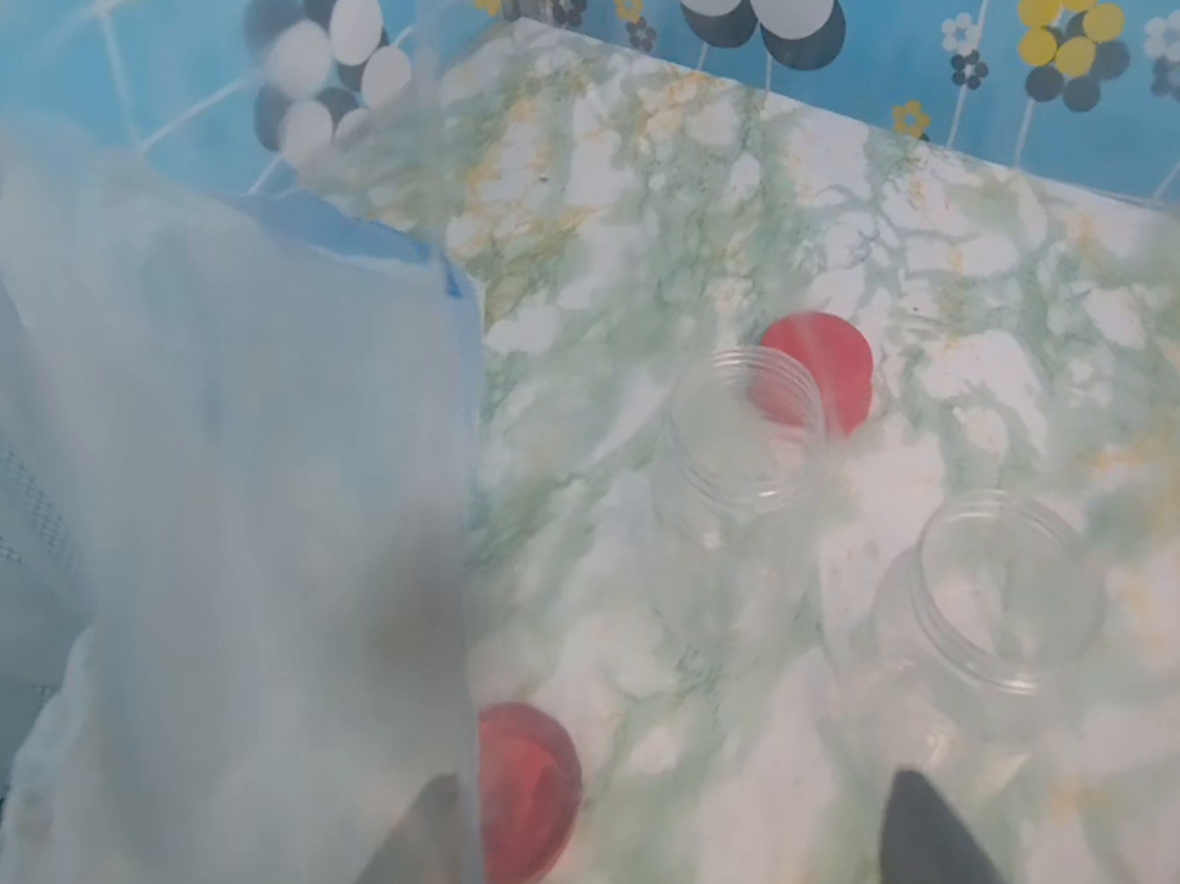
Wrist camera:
(1) Putting the red lid @ column 532, row 784 into the spot the jar @ column 740, row 424 currently occupies means moving it which way in the image, right or left?
Solution: Right.
(2) In a mirror-image copy of this photo, is the jar @ column 740, row 424 to the left or right of the red lid @ column 532, row 784?
Solution: Left.
